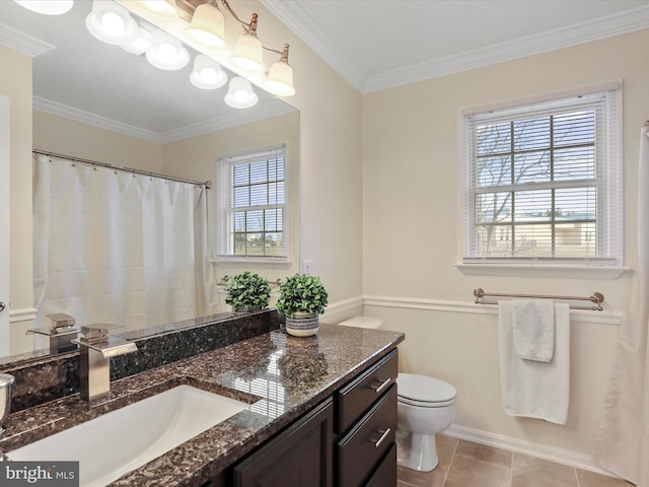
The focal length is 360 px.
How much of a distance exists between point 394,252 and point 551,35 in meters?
1.64

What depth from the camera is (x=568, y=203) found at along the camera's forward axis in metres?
2.17

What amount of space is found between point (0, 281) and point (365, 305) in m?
2.23

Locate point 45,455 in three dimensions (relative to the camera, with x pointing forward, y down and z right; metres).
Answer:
(0.73, 0.43, -0.57)

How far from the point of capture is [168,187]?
1.31m

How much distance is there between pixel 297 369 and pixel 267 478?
379 millimetres

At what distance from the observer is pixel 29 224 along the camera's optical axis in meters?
0.92

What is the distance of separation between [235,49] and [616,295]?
7.79ft

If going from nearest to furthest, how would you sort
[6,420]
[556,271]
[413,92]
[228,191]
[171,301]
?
[6,420]
[171,301]
[228,191]
[556,271]
[413,92]

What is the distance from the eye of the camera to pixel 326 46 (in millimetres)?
2229

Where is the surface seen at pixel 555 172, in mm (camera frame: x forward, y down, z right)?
(2209, -435, 1423)

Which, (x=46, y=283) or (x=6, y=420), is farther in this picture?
(x=46, y=283)

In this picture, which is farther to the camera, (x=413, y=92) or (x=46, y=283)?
(x=413, y=92)

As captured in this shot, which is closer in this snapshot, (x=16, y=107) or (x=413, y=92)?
(x=16, y=107)

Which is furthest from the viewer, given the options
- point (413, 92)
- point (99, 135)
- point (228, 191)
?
point (413, 92)

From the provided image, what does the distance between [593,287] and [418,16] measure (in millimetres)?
1850

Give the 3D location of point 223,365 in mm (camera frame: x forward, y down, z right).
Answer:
(1186, 405, -334)

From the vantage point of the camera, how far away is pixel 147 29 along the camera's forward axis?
127 cm

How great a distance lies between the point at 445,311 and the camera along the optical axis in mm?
2475

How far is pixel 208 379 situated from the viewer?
3.43 ft

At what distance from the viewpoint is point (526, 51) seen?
2238 mm

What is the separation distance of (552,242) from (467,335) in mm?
786

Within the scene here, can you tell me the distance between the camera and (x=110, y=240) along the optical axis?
111cm
